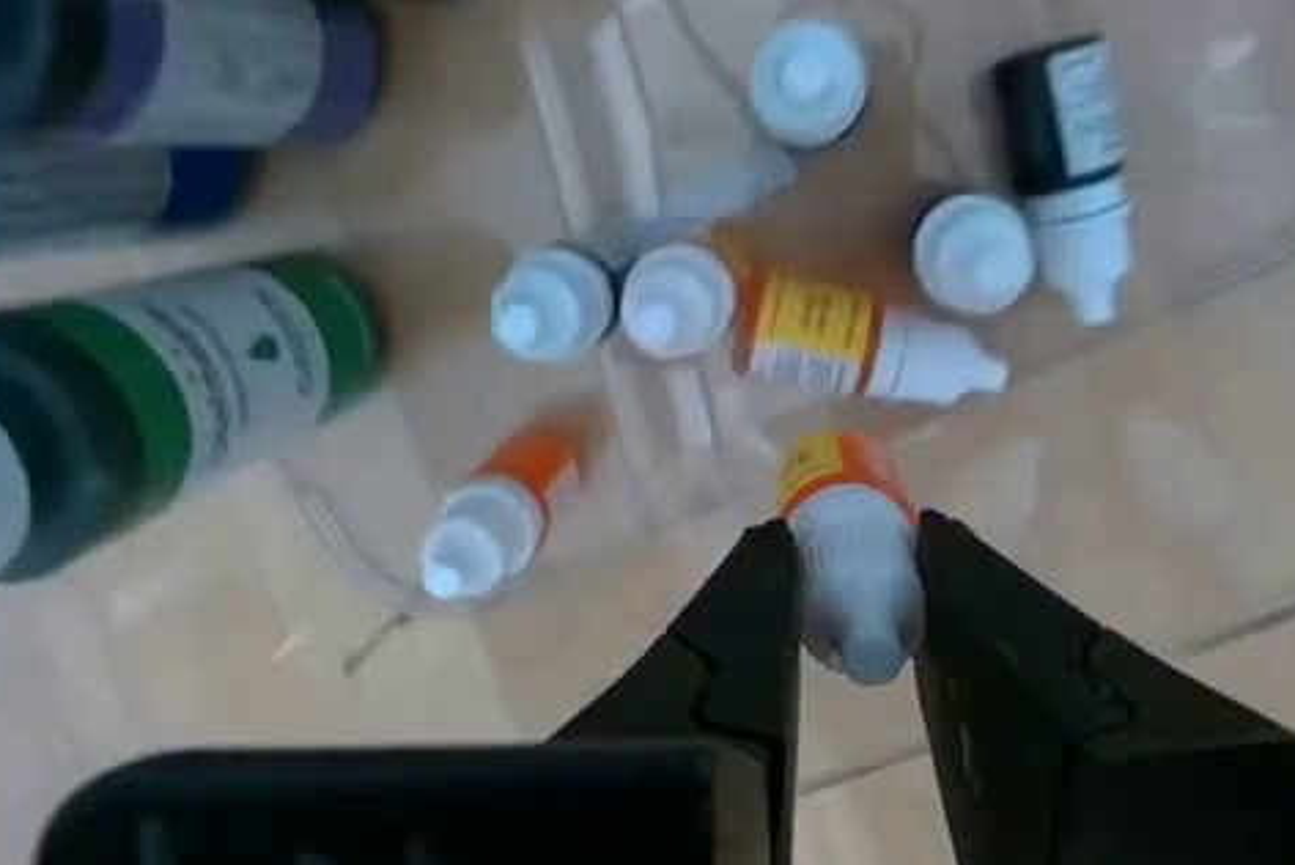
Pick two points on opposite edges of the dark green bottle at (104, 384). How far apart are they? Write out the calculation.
Actual size ≈ 3.2 cm
Endpoints: (82, 301), (139, 516)
Size in pixels = √((139 − 82)² + (516 − 301)²) = 222 px
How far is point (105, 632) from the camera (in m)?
0.214
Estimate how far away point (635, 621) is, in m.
0.200
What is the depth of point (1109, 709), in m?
0.061
